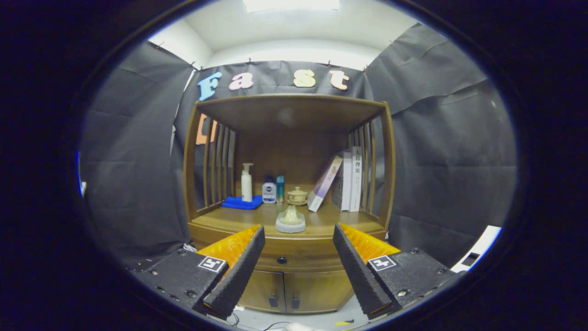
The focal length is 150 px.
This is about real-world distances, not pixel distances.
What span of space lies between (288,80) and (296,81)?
7.0cm

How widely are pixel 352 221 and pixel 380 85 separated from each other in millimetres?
1242

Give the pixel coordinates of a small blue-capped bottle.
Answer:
(269, 191)

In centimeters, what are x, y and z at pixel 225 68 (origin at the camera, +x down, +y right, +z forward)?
(-118.9, -75.9, 104.6)

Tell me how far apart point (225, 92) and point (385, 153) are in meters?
1.335

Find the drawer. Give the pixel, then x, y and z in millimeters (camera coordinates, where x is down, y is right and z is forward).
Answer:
(282, 258), at (254, -38, 294)

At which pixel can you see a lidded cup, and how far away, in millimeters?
(297,196), 585 millimeters

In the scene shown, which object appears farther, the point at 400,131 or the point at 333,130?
the point at 400,131

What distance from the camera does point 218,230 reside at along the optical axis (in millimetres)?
308

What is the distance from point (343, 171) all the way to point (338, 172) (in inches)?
2.40

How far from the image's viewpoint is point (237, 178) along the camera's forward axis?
26.04 inches

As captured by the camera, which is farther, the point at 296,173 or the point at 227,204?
the point at 296,173

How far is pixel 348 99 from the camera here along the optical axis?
0.328 meters

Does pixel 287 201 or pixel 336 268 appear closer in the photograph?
pixel 336 268

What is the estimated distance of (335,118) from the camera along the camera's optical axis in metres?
0.471

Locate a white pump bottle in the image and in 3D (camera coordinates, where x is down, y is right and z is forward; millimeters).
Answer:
[247, 182], at (71, -210, 585)

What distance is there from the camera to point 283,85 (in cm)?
108.0

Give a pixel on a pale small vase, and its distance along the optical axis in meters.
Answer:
(291, 216), 0.348 meters

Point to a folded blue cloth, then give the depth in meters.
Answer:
(239, 203), 0.516 meters

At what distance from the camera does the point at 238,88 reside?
1.046 m

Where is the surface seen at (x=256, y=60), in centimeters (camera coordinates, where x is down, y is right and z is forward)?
(-127.8, -43.5, 108.7)

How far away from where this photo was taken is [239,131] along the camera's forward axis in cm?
64.8

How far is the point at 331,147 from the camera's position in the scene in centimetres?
67.1
